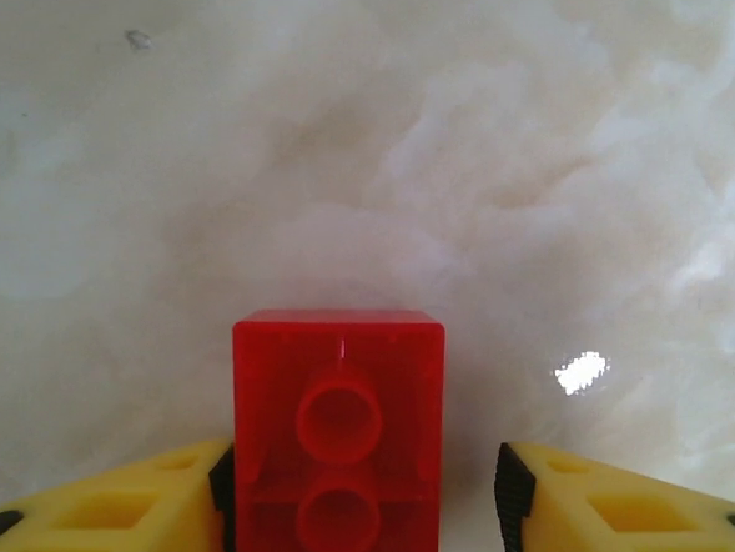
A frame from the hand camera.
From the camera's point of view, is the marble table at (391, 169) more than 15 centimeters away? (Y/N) N.
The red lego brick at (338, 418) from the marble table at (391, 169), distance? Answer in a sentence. The marble table at (391, 169) lies at a distance from the red lego brick at (338, 418) of about 4.8 centimeters.
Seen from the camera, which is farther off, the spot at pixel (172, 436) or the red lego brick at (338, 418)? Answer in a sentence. Of the spot at pixel (172, 436) and the red lego brick at (338, 418), the camera is farther from the spot at pixel (172, 436).
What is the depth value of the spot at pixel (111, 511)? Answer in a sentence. In this image, the depth of the spot at pixel (111, 511) is roughly 7.0 centimeters.
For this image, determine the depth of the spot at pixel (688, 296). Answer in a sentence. The range from the camera to the spot at pixel (688, 296) is 9.9 centimeters.
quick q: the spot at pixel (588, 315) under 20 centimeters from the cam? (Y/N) Y.
